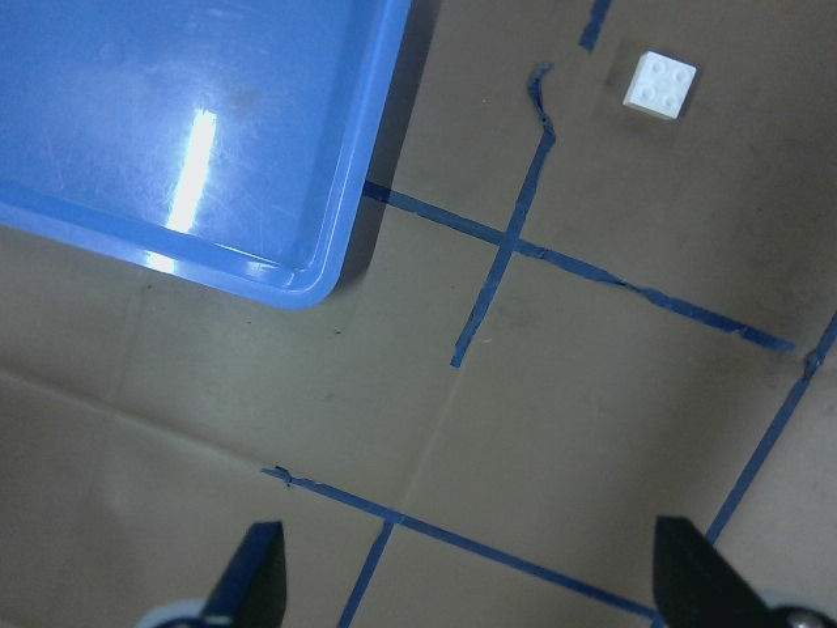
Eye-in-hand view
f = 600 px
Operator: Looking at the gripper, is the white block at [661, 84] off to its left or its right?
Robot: right
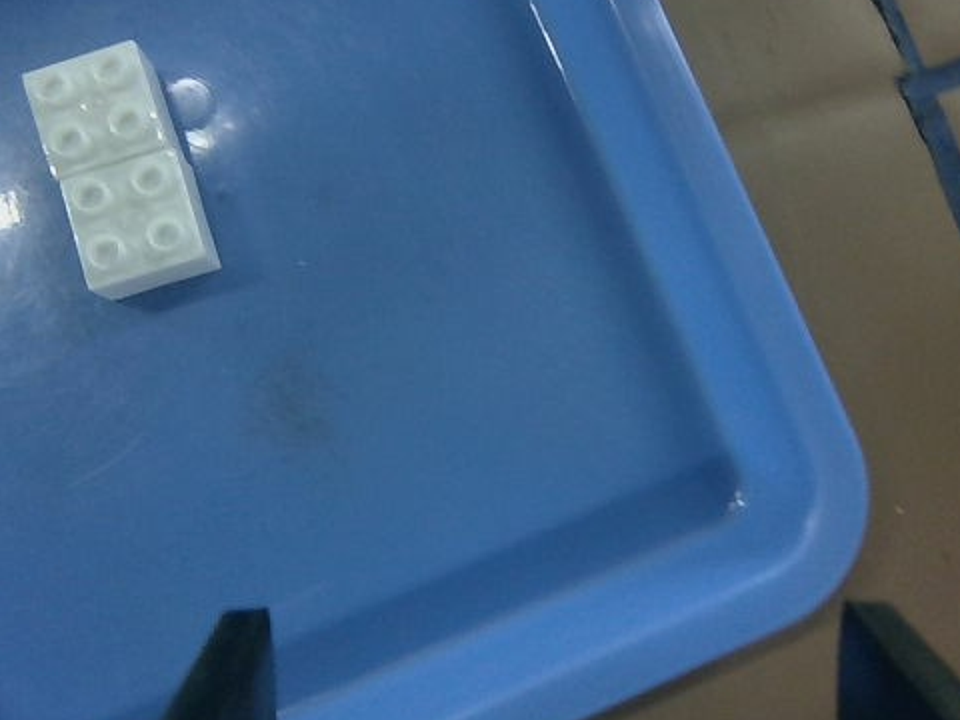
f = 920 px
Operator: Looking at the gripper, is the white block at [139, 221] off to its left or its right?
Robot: left
